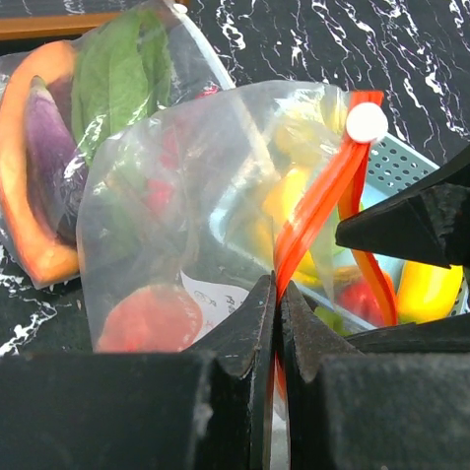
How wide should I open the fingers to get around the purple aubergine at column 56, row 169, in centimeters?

Something like 4.6 cm.

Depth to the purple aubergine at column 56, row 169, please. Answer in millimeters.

Somewhere near 321 mm.

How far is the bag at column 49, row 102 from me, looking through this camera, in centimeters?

Approximately 34.5 cm.

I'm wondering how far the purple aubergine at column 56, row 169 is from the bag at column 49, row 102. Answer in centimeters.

Just about 7.2 cm.

